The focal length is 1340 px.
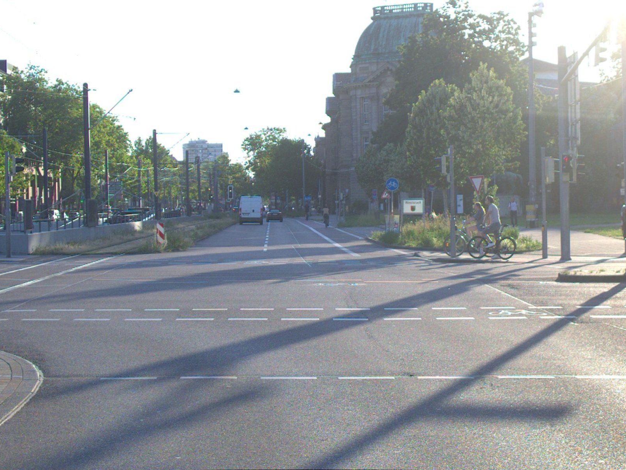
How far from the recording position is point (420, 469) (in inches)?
313

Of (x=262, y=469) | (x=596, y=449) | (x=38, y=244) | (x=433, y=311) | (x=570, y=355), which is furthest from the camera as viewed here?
(x=38, y=244)

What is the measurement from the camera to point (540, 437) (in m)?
8.97

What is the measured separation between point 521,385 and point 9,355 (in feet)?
17.8

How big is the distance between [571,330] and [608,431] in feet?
24.3

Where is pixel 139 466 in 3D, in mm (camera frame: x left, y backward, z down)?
(1033, -7994, 1369)

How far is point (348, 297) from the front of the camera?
22.6m

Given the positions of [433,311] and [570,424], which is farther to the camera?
[433,311]

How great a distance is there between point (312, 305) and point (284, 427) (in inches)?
453

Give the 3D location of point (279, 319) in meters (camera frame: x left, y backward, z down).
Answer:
(0.46, -18.27, 1.14)

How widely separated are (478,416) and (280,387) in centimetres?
216

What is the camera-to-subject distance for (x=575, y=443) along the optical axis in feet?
28.8

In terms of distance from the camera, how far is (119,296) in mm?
22918

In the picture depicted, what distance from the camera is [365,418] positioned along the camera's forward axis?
9817 millimetres

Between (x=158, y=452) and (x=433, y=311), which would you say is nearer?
(x=158, y=452)

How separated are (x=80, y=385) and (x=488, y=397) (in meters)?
3.49

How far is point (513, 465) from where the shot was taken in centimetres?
801

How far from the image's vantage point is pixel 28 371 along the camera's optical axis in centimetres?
1229

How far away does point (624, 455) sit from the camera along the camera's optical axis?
8405 millimetres

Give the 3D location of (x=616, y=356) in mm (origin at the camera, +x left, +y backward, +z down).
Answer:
(-3109, -13788, 1234)

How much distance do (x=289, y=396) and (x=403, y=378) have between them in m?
1.40

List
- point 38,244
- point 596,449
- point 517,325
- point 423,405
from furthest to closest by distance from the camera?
point 38,244 > point 517,325 > point 423,405 > point 596,449
